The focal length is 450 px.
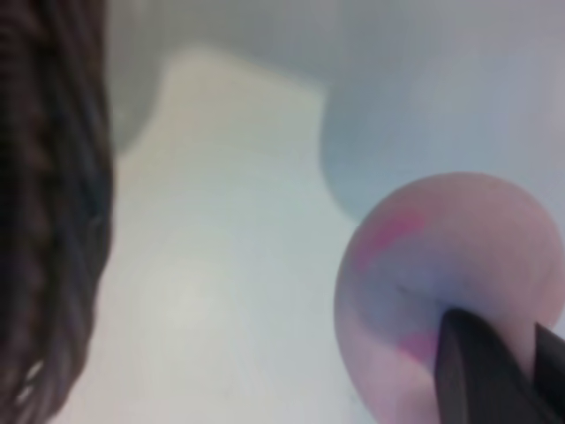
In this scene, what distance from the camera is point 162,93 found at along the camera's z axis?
9.2cm

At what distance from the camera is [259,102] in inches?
3.71

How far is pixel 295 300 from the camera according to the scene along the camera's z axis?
10.6 cm

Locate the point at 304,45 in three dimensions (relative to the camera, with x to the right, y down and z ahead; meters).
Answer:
(0.004, -0.032, 0.092)

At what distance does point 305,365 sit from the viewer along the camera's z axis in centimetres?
11.2

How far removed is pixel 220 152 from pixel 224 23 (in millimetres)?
26

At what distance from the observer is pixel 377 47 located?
9.4cm

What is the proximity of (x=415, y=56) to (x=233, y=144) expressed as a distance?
0.139 ft

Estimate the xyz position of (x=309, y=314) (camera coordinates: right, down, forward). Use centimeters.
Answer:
(0.6, 2.6, 10.6)

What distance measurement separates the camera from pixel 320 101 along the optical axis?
0.315 feet

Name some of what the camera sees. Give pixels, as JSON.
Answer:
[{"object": "peach", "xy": [440, 266]}, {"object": "basket wall", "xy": [43, 221]}]

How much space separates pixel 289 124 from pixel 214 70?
0.061 feet

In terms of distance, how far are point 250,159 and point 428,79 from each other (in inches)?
1.65

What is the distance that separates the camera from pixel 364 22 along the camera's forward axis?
0.093m

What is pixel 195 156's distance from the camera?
9.6 centimetres
